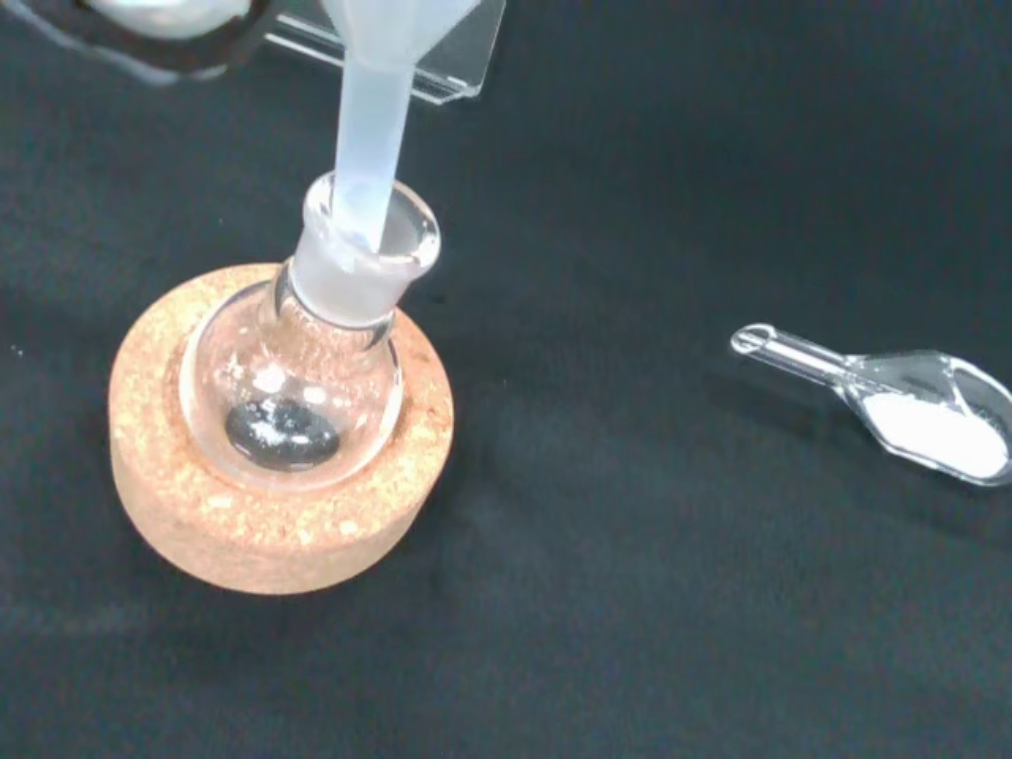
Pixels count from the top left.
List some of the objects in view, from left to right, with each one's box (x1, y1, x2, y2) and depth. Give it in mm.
- glass round-bottom flask: [180, 174, 440, 490], 210 mm
- white powder: [250, 421, 288, 446], 215 mm
- clear plastic tray: [267, 0, 506, 104], 353 mm
- glass weighing funnel: [731, 324, 1012, 485], 326 mm
- white powder: [863, 394, 1009, 479], 327 mm

